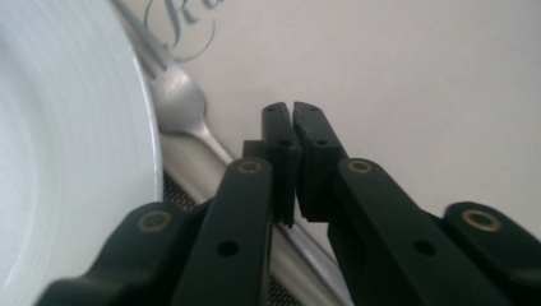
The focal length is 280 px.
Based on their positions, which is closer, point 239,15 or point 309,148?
point 309,148

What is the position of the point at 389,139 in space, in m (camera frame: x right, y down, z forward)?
(0.057, -0.007, 0.133)

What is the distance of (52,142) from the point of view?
0.084 meters

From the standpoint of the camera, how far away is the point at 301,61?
12.8 cm

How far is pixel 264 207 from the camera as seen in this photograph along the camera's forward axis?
0.211 ft

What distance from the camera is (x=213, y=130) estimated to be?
11.6 centimetres

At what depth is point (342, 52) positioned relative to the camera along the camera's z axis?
0.132m

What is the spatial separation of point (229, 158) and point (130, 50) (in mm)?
53

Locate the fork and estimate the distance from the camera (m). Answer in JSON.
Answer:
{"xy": [181, 106], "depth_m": 0.114}

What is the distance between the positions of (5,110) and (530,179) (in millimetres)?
239

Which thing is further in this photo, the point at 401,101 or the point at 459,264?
the point at 401,101

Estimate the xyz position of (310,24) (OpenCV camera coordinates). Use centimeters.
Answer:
(1.9, -6.1, 13.0)

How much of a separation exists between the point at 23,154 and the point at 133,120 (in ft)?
0.159

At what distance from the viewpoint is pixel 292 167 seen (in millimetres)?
84

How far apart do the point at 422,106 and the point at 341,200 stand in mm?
93

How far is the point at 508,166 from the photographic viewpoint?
0.147 metres

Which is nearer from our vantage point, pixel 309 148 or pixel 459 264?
pixel 459 264

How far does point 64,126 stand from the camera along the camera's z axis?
8.2cm
